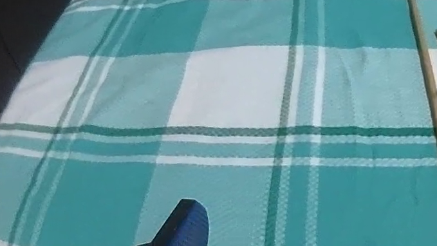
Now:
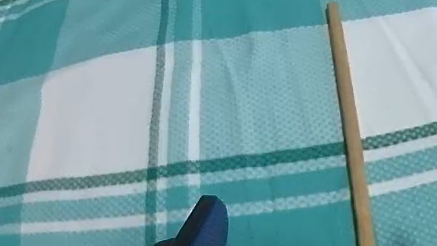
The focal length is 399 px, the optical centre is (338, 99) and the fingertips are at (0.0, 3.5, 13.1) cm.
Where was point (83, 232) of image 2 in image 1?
[217, 166]
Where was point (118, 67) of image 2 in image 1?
[255, 56]
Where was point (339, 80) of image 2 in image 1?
[429, 88]
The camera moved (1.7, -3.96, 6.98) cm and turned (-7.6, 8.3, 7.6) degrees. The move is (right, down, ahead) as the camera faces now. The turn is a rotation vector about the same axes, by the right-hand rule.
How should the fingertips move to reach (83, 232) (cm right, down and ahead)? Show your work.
In image 1: (217, 166)
Lens distortion: too large to triangulate
Depth ≈ 14.8 cm
Right of the camera ≈ -11.7 cm
Down from the camera ≈ 6.1 cm
From the fingertips = (right, down, depth) − fingertips = (-11.7, 6.1, 14.8) − (0.0, 3.5, 13.1) = (-11.7, 2.6, 1.7) cm
Would closing now pinch that exact spot? no
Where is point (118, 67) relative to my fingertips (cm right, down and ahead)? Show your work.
In image 1: (255, 56)
Lens distortion: too large to triangulate
Depth ≈ 20.0 cm
Right of the camera ≈ -12.4 cm
Down from the camera ≈ -1.8 cm
From the fingertips = (right, down, depth) − fingertips = (-12.4, -1.8, 20.0) − (0.0, 3.5, 13.1) = (-12.4, -5.3, 6.9) cm
Would closing now pinch that exact spot? no
